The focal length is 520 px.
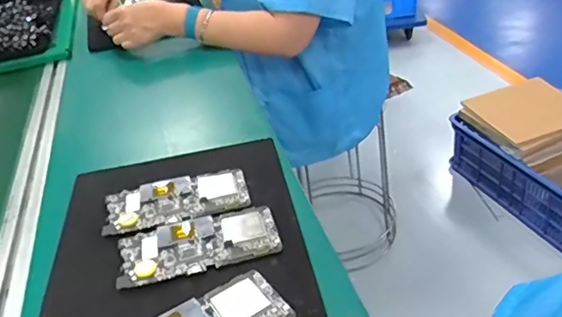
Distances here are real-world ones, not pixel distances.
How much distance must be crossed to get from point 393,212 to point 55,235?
1109 millimetres

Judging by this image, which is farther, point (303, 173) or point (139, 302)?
point (303, 173)

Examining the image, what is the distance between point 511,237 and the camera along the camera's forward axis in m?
1.470

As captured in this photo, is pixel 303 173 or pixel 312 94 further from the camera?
pixel 303 173

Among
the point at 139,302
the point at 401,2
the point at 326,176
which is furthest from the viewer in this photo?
the point at 401,2

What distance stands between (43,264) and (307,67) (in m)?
0.675

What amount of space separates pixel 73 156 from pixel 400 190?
1.040 metres

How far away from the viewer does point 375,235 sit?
1.582 metres

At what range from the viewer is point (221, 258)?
0.509m

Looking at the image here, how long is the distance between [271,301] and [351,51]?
724mm

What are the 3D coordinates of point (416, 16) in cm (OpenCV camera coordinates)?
(62.7, -65.3, 237.3)

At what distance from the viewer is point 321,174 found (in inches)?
64.00

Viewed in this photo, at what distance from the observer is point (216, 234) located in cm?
53.6

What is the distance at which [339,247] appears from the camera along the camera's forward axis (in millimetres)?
1582

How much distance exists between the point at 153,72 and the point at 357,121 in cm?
48.0

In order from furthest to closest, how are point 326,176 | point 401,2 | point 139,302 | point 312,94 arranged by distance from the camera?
point 401,2, point 326,176, point 312,94, point 139,302

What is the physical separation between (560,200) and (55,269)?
47.15 inches

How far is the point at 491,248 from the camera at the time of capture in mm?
1512

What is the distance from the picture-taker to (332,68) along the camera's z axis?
108.4 centimetres

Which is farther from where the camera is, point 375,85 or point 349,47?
point 375,85

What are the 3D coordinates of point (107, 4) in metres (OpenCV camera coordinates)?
(-0.337, -0.301, 1.044)

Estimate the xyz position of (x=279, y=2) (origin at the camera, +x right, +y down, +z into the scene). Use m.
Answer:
(-0.001, -0.280, 0.938)

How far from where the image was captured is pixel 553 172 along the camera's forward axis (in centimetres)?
147.3
